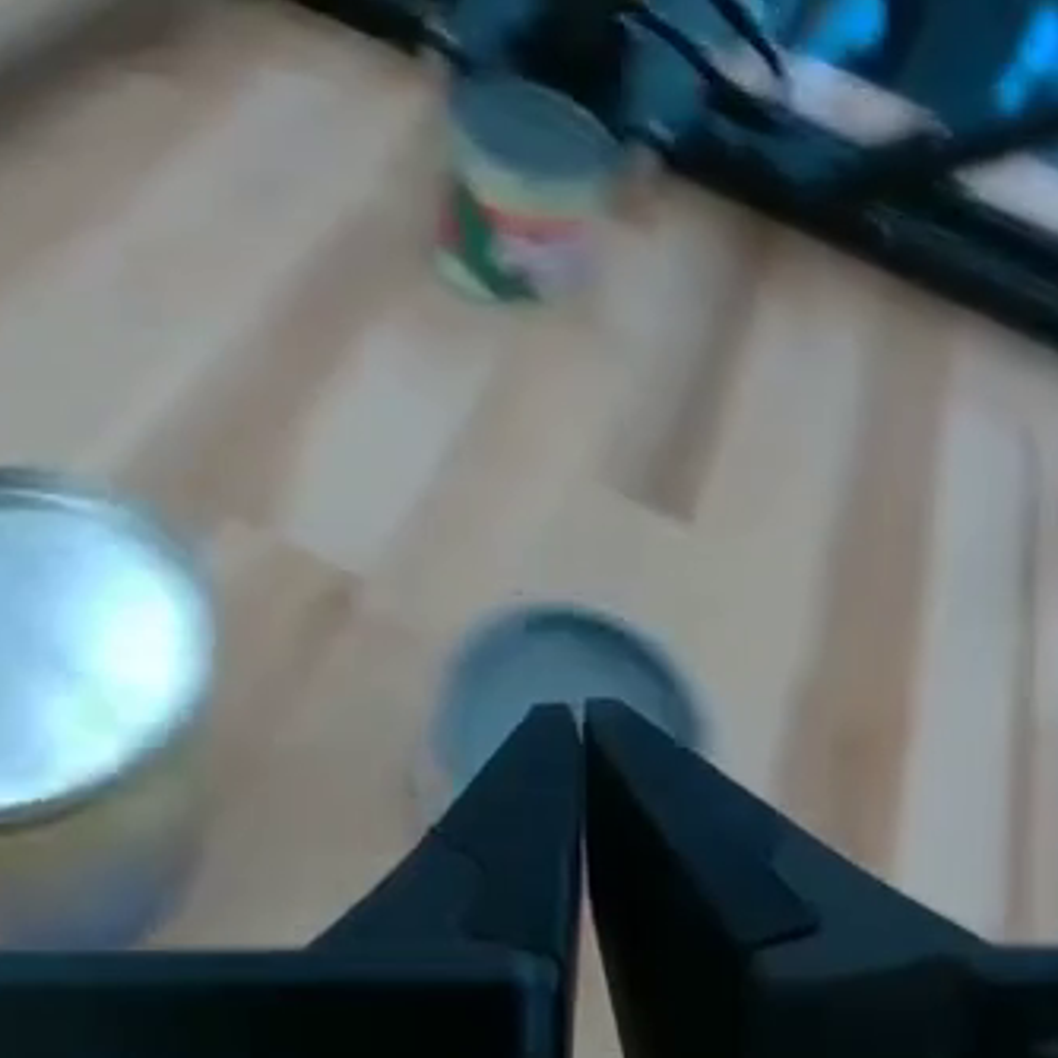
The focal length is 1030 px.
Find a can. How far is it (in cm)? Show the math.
Location: (530, 144)
Endpoints: (521, 299), (537, 87)
Apparent span = √((537 - 521)² + (299 - 87)²) = 213 px
Actual span ≈ 8.1 cm
Depth = focal length · actual span / apparent span = 1030 · 8.1 / 213 = 39.2 cm
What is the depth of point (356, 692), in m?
0.29
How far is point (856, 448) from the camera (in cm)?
41.1
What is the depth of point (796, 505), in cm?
38.3
